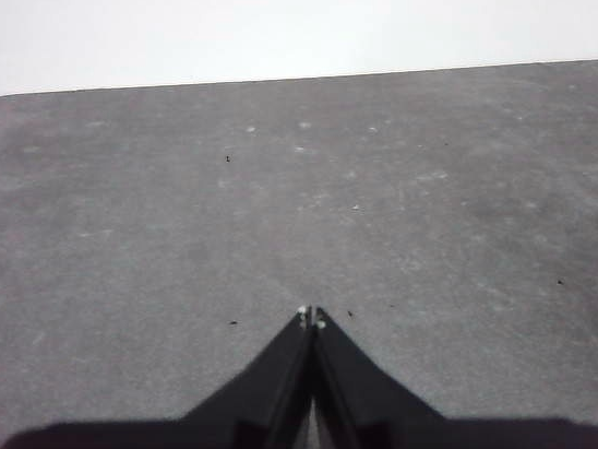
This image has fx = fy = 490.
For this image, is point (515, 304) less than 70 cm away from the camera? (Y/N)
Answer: Y
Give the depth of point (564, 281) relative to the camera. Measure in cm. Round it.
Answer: around 33 cm
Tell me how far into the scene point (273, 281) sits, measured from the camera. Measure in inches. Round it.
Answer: around 13 in
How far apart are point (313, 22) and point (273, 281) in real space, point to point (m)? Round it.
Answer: around 0.49 m
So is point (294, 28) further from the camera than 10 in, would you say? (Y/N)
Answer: Y
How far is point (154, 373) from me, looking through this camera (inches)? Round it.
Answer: around 11 in
